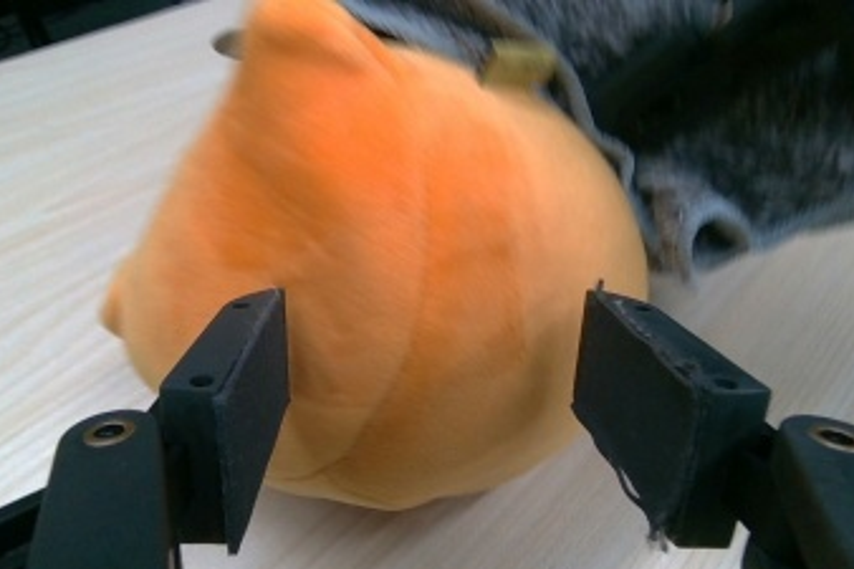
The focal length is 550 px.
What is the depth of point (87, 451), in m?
0.063
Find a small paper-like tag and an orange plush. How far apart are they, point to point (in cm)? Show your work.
Small paper-like tag: pixel (521, 61), depth ≈ 13.1 cm
Orange plush: pixel (395, 190), depth ≈ 11.4 cm
Offset across the image ≈ 4.6 cm
Depth offset = 13.1 − 11.4 = 1.7 cm
Distance = √(offset across the image² + depth offset²) = √(4.6² + 1.7²) = 4.9 cm
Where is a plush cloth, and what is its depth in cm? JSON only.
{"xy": [789, 165], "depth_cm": 12.9}
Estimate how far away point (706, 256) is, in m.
0.142
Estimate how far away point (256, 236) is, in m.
0.102
